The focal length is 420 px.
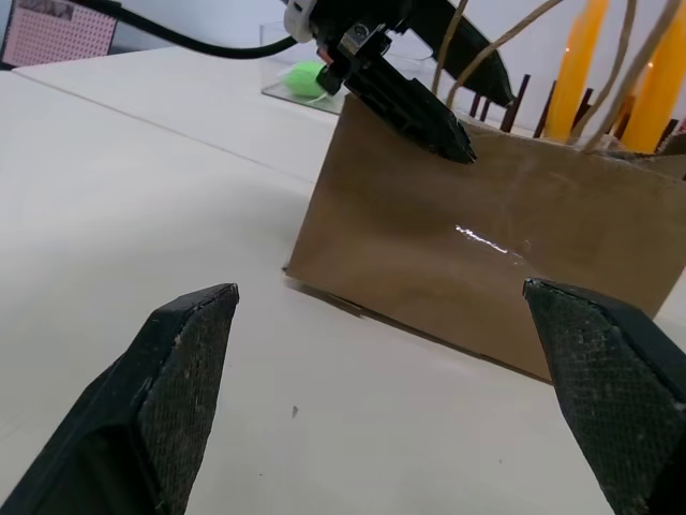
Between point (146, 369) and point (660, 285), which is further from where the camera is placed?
point (660, 285)

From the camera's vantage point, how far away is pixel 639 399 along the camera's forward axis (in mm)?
64

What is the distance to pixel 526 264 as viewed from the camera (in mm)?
243

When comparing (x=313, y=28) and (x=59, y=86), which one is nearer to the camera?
(x=313, y=28)

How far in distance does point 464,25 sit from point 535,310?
18.1 cm

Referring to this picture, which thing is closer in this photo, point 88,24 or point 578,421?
point 578,421

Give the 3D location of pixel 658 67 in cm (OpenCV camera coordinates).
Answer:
(31.4, -18.5, 40.9)

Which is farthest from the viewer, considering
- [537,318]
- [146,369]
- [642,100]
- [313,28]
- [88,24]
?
[88,24]

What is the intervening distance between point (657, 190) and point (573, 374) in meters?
0.187

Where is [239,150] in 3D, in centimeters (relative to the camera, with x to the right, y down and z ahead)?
(-10.3, -11.2, 45.1)

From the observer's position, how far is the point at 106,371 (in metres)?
0.066

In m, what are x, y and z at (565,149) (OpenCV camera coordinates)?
(0.120, -0.056, 0.221)

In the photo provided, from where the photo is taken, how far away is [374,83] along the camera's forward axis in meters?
0.216

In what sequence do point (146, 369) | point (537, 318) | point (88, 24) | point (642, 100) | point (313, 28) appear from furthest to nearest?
1. point (88, 24)
2. point (642, 100)
3. point (313, 28)
4. point (537, 318)
5. point (146, 369)

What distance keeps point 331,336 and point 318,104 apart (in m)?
0.453

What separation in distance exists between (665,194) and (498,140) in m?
0.087

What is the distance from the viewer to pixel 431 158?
0.236 metres

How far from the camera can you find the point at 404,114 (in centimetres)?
22.2

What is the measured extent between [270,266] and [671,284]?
0.236m

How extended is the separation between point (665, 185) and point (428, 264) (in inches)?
4.96

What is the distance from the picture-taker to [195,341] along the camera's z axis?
77 mm

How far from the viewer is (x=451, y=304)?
9.85 inches

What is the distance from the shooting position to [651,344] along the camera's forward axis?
66mm
